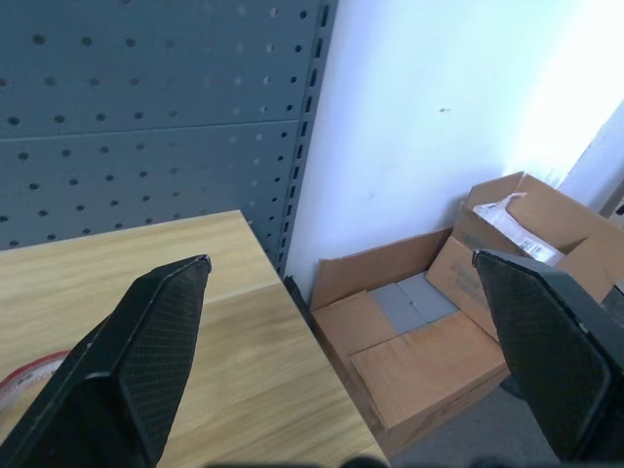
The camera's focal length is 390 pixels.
From where this photo was taken, how far away is point (90, 114)? (in cm) Digits only.
=> 26.6
Tell me the distance from the viewpoint to point (227, 399). (in cm) Digits only.
=> 24.8
Are the camera and point (258, 211) separated by more than 90 centimetres? Reply YES or NO.
=> NO
In three-dimensional space, how far apart are point (258, 211) and point (497, 292)? (in cm) Digits only.
=> 34.2
Please tell me the depth of point (53, 352) as seen from the camera. (in cm) Digits only.
=> 24.8
Estimate the distance from the camera to point (497, 292). (in cm) Digits only.
=> 9.4
